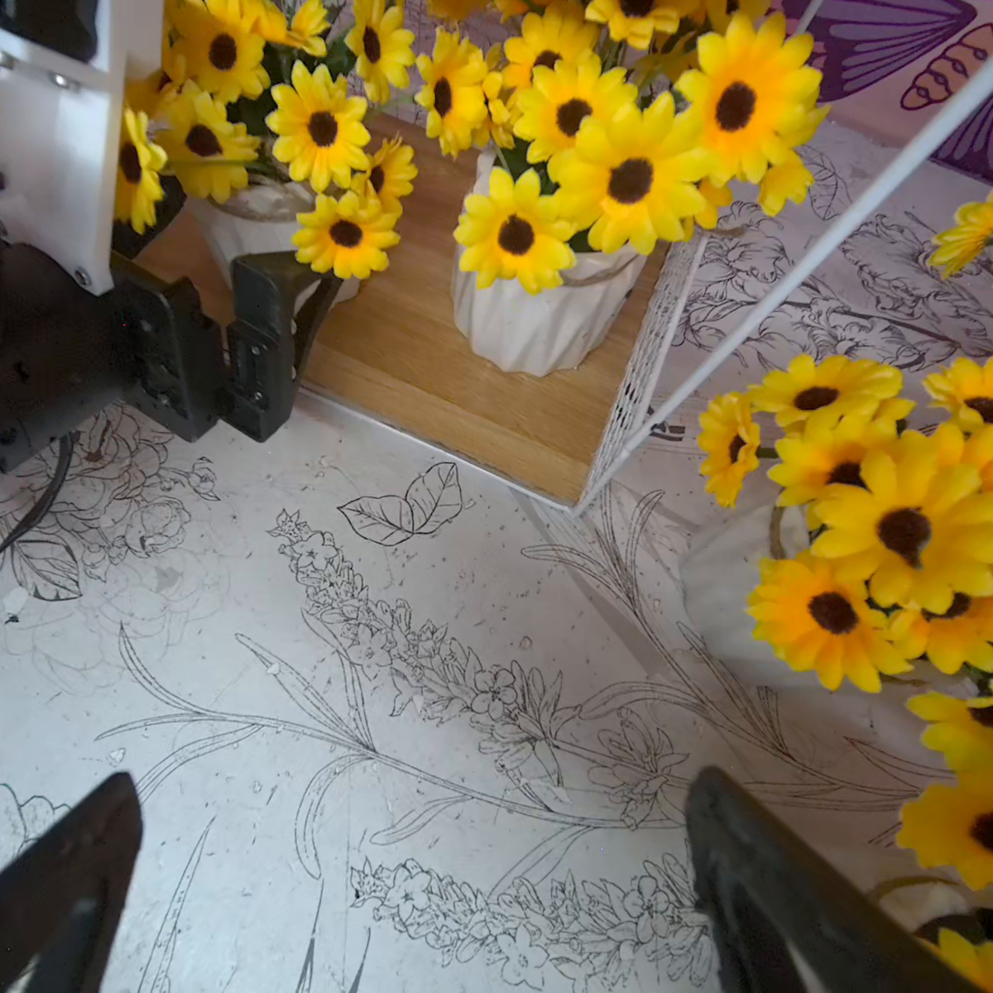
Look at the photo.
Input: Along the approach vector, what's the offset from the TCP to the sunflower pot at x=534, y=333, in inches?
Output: 8.4 inches
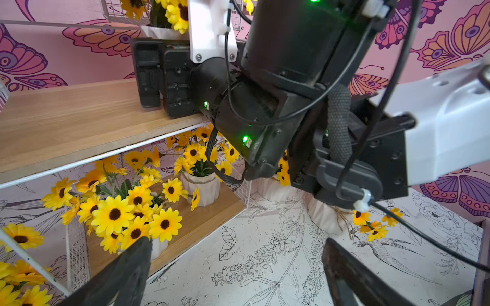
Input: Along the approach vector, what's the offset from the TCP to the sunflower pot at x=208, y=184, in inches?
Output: 8.9 inches
